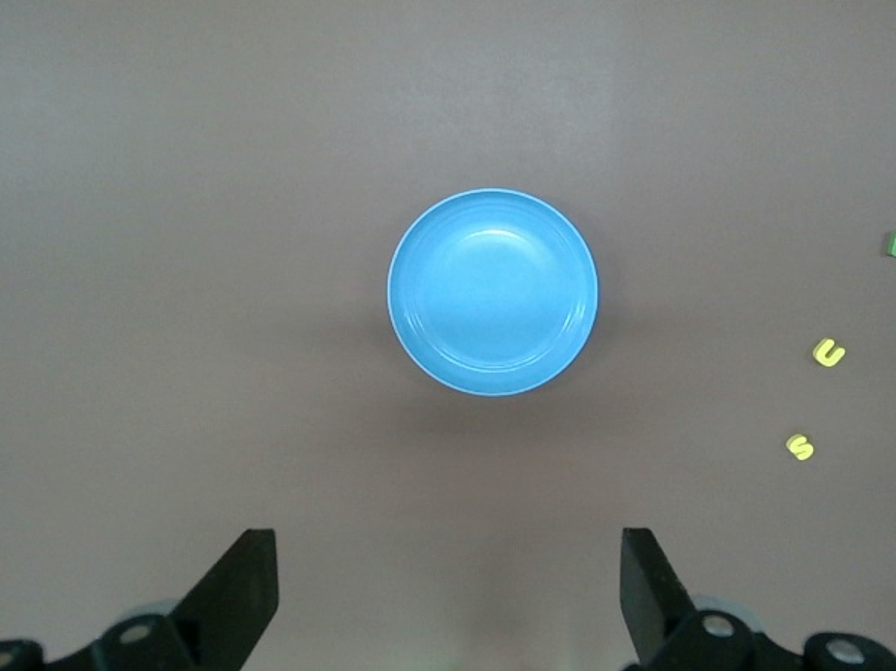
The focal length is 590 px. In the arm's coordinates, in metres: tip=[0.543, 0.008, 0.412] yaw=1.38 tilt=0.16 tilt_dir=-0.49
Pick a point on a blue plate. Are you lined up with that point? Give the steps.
Blue plate: at (490, 272)
Going straight down, the gripper lands at: (496, 283)
Gap right in the picture ≈ -0.005 m
Gap up in the picture ≈ 0.011 m
Picture right, in the arm's axes = (cos(yaw), sin(yaw)) = (cos(1.38), sin(1.38)) = (0.190, 0.982)
Picture up, in the arm's axes = (-sin(yaw), cos(yaw)) = (-0.982, 0.190)
Move = gap right * picture right + gap up * picture up = -0.005 * (0.190, 0.982) + 0.011 * (-0.982, 0.190) = (-0.012, -0.003) m
New position = tip + move = (0.543, 0.008) + (-0.012, -0.003) = (0.531, 0.005) m
Length of the move = sqrt((-0.012)^2 + (-0.003)^2) = 0.012 m
Lined up (within 0.02 m)? 0.012 < 0.02, so yes
